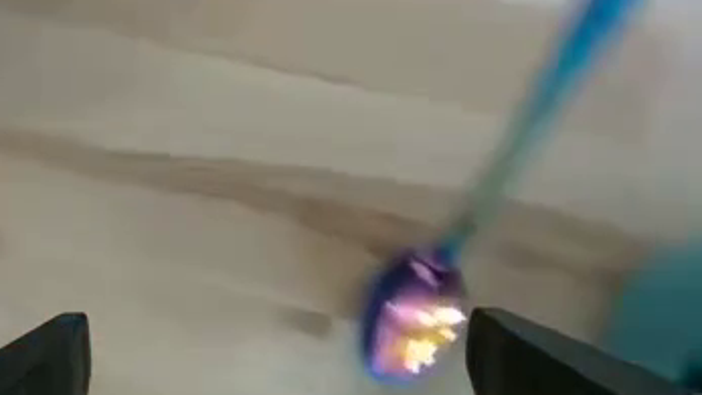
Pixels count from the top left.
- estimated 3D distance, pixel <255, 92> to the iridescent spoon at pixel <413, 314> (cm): 10.7
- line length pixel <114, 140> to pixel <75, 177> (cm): 2.2
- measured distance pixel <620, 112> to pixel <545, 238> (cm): 5.5
